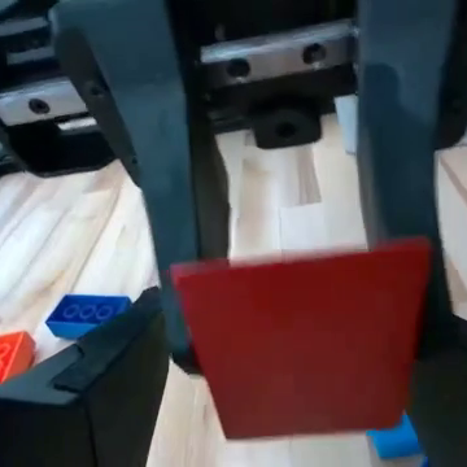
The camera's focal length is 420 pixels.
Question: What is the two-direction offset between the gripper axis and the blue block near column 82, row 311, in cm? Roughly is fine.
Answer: 14 centimeters to the left, 12 centimeters down

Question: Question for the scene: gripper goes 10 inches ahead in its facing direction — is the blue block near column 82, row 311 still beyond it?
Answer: nope

